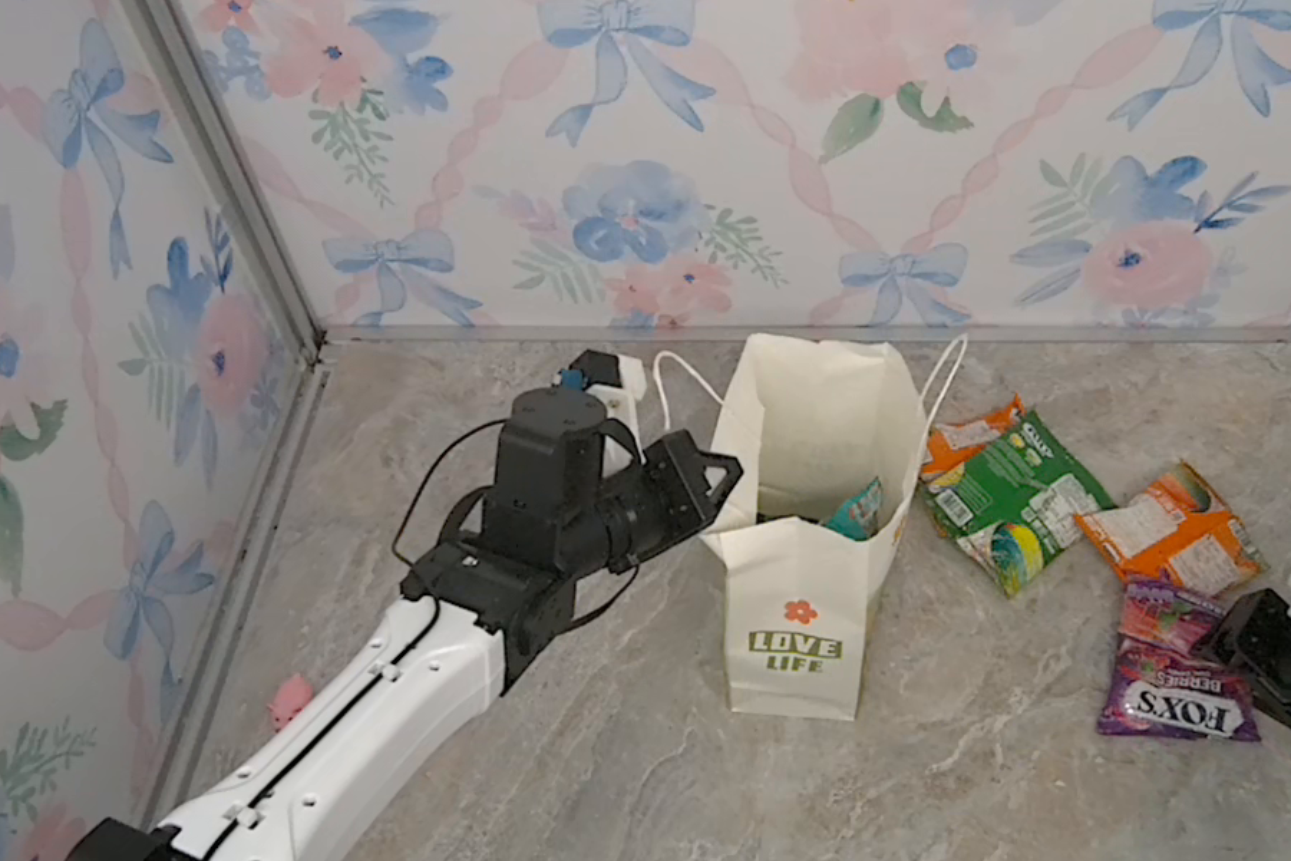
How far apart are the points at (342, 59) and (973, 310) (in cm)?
72.2
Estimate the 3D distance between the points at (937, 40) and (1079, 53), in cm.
13.6
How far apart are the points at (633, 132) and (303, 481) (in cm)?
49.5
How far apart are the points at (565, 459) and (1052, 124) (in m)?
0.68
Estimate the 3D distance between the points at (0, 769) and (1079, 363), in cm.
105.8
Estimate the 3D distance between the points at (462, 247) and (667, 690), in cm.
54.9
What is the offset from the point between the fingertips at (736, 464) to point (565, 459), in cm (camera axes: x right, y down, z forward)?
-9.6, -0.6, -19.1
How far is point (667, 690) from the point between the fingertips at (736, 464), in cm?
25.5
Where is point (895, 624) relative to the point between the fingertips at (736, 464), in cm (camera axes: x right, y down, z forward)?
14.5, 15.3, 18.6
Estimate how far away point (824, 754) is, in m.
0.92
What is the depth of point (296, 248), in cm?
117.4
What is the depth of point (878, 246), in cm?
118.1
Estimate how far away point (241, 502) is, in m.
1.15
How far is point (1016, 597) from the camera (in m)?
1.02
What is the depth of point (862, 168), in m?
1.10
